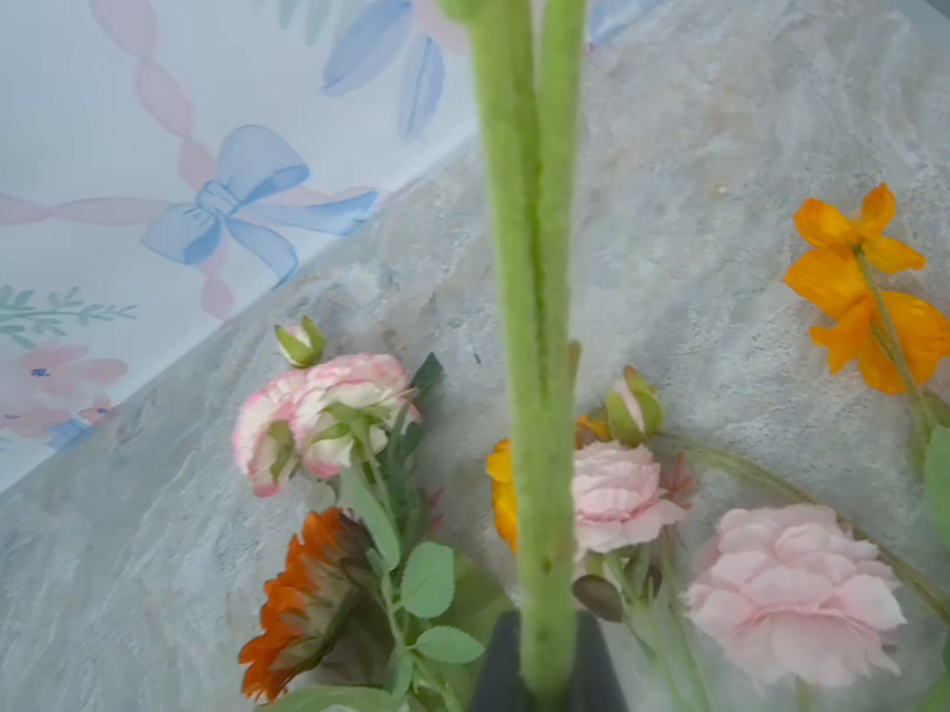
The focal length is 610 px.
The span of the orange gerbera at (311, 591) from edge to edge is 4.4 cm.
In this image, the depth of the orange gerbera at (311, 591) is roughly 30.8 cm.
